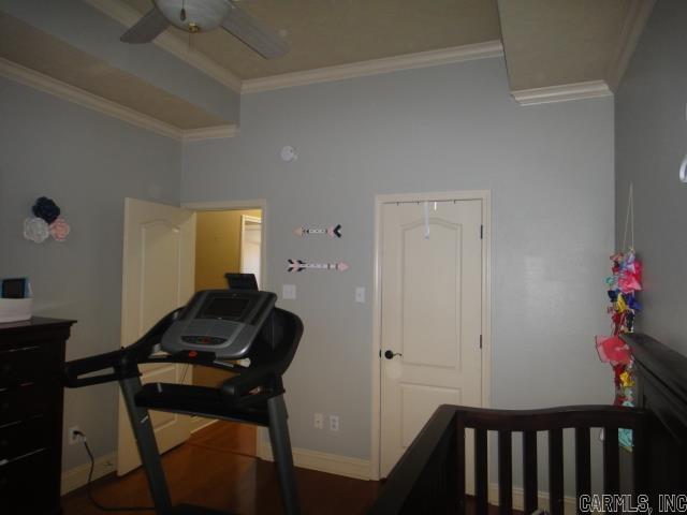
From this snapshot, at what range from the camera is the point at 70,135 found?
2.93 m

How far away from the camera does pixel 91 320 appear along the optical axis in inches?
122

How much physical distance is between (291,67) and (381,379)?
2494 millimetres

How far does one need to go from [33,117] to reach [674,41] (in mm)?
3343

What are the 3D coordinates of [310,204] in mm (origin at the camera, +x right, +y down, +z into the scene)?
(-262, -425, 3393)

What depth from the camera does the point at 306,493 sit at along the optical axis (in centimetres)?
295

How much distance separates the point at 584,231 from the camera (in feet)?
8.82

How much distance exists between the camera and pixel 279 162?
3.52m

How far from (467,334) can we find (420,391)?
1.76 ft

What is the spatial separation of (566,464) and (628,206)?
166 centimetres

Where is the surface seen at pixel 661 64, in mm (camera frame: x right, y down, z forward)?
(1177, -713, 1568)

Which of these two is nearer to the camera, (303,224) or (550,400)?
(550,400)

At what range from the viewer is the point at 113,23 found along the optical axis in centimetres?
251

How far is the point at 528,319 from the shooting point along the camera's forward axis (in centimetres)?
280

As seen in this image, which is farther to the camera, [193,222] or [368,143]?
[193,222]

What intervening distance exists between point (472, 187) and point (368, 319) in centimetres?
121

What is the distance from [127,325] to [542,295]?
293cm

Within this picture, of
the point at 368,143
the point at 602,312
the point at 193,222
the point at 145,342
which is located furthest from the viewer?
the point at 193,222

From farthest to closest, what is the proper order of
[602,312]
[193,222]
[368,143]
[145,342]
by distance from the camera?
1. [193,222]
2. [368,143]
3. [602,312]
4. [145,342]

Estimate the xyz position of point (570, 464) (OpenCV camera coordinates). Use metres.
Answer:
(1.44, 1.31, 2.68)

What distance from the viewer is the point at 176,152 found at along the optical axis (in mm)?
3838

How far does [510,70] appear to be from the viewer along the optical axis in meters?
2.48

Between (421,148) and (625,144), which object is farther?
(421,148)
